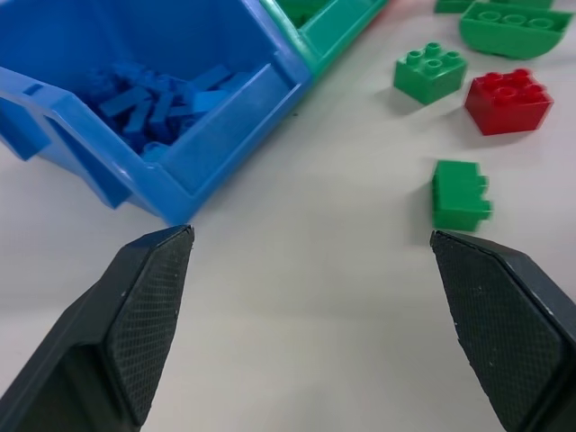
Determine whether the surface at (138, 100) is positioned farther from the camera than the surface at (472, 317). Yep.
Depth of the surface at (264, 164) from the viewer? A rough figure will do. Approx. 0.22 metres.
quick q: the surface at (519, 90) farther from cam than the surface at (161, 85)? Nope.
